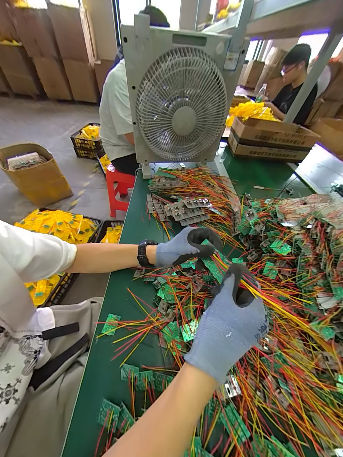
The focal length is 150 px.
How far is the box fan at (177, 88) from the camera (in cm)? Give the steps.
Opposite edges: (143, 14), (143, 163)
True size ≈ 55.2 cm
Size in pixels = 163 - 14 = 149 px
Distance from the camera = focal length × true size / size in pixels = 150 × 55.2 / 149 = 55.6 cm
